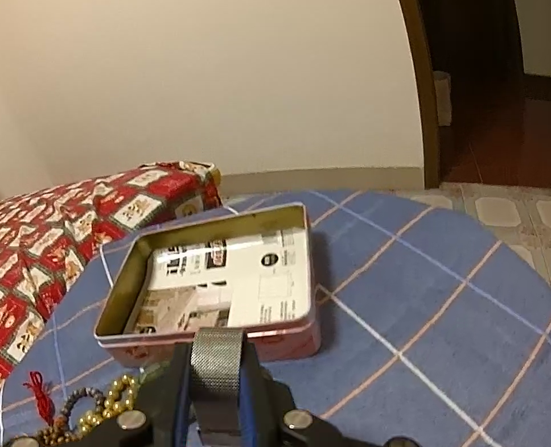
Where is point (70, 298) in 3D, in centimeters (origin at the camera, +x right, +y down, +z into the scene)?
(-26.6, 9.5, 39.1)

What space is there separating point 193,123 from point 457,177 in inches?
49.58

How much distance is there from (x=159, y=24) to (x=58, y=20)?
2.109ft

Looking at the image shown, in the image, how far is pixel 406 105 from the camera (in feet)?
4.157

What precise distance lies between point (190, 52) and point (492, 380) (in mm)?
1520

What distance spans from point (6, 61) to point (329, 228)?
2.344 m

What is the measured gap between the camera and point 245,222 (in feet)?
1.234

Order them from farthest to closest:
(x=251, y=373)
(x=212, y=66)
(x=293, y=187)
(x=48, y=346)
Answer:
(x=293, y=187) > (x=212, y=66) > (x=48, y=346) > (x=251, y=373)

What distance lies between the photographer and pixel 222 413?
4.26 inches

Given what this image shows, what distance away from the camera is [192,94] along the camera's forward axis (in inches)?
58.57

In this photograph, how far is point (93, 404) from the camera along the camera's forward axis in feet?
0.859

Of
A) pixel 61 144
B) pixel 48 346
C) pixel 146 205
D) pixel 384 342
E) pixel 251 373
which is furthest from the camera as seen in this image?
pixel 61 144

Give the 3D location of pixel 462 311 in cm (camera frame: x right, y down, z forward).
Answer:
(15.8, 6.6, 25.2)

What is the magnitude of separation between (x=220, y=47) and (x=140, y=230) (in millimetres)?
1115

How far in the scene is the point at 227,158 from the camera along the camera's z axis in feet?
5.476

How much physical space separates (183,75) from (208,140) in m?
0.343

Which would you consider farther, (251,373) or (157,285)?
(157,285)

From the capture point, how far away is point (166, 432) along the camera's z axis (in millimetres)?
68

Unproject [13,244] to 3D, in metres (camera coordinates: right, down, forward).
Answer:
(-0.611, 0.035, 0.654)

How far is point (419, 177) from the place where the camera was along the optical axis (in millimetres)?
1437

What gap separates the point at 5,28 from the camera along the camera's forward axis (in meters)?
1.407

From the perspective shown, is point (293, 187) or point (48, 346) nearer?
point (48, 346)

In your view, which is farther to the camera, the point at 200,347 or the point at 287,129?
the point at 287,129
